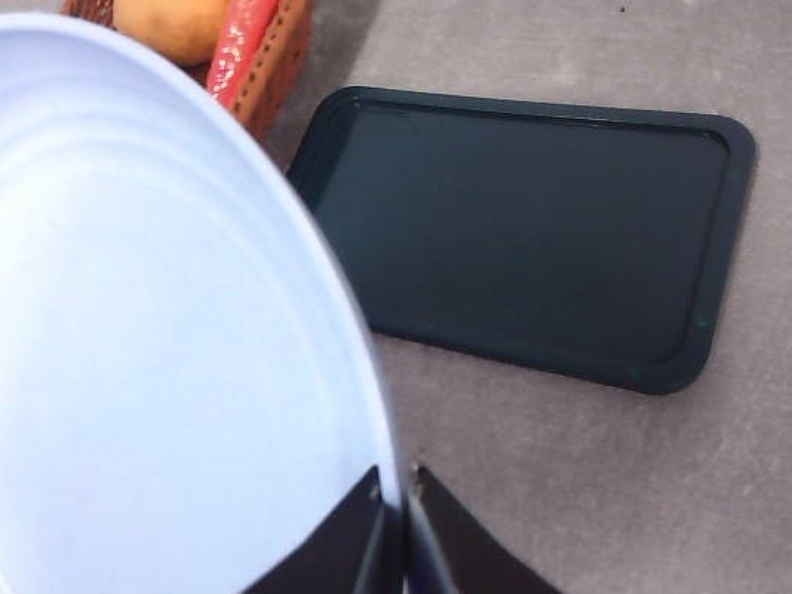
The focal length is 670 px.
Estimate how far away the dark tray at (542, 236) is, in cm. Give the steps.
Actual size ~ 26.8 cm
Edge pixels: (292, 168), (728, 264)
Size in the image = sqrt((728 - 292)**2 + (264 - 168)**2) = 446 px
Depth = focal length * actual size / size in the image = 670 * 26.8 / 446 = 40.3 cm
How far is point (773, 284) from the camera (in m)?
0.333
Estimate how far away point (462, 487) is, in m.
0.339
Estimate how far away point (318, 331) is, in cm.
14.5
